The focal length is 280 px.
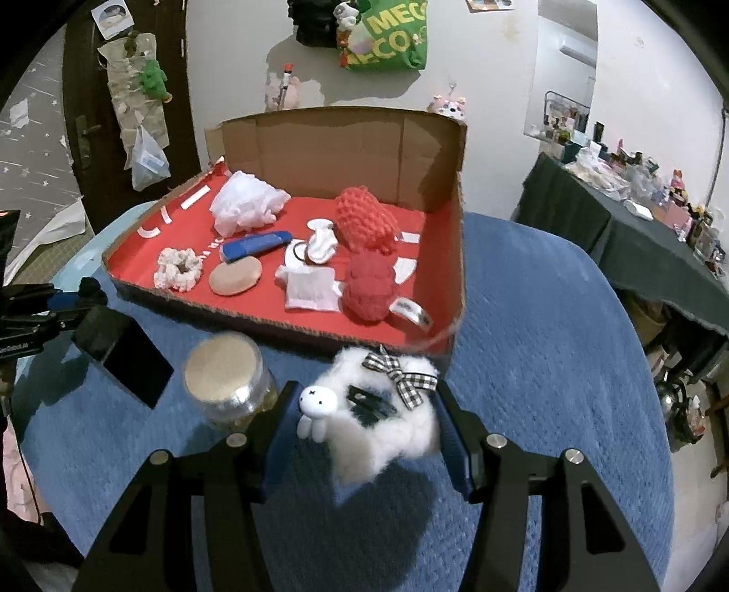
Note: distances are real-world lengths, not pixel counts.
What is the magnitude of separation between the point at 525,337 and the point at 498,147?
3.721 feet

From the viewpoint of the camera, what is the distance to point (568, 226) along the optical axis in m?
0.66

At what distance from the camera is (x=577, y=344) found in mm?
210

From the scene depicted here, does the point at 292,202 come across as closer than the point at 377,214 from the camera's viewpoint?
No

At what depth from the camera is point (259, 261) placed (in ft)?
0.89

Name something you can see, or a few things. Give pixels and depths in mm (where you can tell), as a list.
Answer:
- cardboard box [456,219]
- cluttered dark table [638,223]
- black rectangular block [123,358]
- cork lid [226,380]: 102 mm
- white fluffy plush clip [387,419]: 98 mm

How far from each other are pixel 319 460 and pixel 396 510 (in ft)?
0.18

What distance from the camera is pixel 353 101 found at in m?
0.96

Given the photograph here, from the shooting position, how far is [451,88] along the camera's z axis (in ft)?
2.69

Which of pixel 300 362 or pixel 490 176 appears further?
pixel 490 176

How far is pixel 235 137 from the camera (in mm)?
329

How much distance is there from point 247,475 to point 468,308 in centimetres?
22.1

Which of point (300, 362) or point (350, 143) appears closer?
point (300, 362)

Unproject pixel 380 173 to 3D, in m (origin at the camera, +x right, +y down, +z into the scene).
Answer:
(0.020, -0.188, 0.335)

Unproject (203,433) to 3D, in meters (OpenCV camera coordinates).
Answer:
(-0.109, 0.079, 0.154)

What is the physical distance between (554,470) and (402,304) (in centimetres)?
15.9

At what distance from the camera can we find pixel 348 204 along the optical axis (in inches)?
10.47

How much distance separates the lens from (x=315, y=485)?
0.14 m
